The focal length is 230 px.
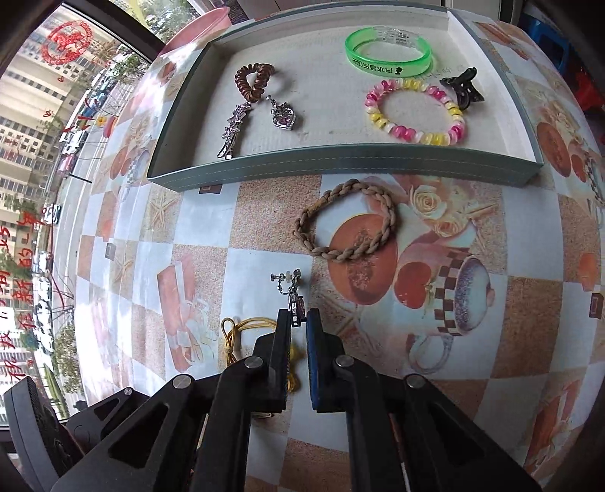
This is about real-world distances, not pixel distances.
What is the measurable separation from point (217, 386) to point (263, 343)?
0.04 metres

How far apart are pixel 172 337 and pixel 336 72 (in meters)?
0.27

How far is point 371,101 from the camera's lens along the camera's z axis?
0.13 meters

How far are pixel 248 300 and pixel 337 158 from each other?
4.22 inches

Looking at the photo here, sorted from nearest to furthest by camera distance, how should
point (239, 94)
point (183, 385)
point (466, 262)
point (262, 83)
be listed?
point (183, 385), point (466, 262), point (262, 83), point (239, 94)

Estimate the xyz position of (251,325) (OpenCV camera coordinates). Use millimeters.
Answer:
(-30, 45, 151)

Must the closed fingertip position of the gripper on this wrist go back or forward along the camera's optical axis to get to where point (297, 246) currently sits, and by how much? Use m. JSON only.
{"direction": "forward", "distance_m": 0.019}

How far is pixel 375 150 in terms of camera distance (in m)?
0.11

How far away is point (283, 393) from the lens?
0.230ft

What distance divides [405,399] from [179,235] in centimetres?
19.9

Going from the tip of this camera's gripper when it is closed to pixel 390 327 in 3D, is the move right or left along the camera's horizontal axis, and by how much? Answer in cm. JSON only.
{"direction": "right", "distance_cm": 5.3}

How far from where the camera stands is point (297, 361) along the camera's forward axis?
13.8 cm

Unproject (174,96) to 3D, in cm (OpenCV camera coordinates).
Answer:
(-17.1, -22.7, 23.4)

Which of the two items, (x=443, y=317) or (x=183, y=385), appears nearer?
(x=183, y=385)

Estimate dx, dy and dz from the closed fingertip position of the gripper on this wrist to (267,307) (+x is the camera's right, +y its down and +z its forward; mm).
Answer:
(-20, -4, 20)

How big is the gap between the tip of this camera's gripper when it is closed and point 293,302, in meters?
0.01

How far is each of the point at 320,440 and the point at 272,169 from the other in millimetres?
189

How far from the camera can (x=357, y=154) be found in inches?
4.49

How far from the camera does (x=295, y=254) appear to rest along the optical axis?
14.8cm

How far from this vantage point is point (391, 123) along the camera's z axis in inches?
4.86

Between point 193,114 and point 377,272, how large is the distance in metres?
0.23

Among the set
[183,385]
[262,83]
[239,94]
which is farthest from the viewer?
[239,94]

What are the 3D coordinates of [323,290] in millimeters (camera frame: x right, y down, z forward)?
(16, 19, 139)

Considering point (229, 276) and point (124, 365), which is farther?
point (124, 365)

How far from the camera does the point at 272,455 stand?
0.13 m

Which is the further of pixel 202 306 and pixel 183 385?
pixel 202 306

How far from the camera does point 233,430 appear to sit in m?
0.05
